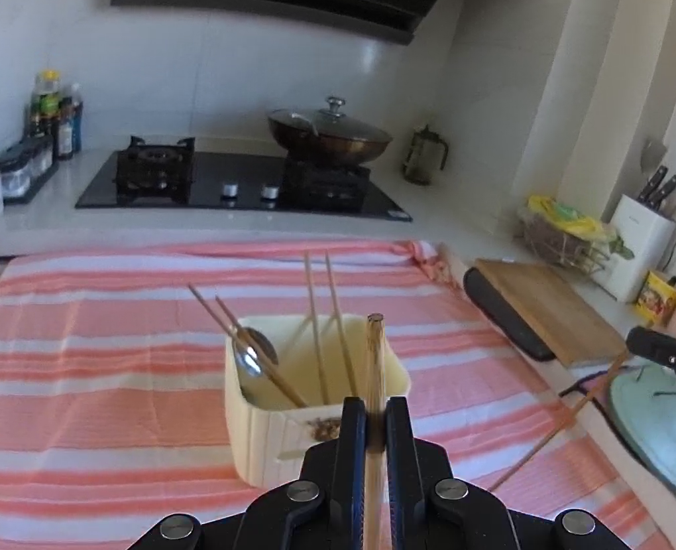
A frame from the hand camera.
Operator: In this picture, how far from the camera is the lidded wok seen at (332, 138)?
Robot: It's 868 mm away.
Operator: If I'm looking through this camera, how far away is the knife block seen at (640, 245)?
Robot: I'd say 790 mm.
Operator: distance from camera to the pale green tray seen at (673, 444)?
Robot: 403 mm from the camera.
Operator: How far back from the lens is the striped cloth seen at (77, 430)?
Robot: About 357 mm.
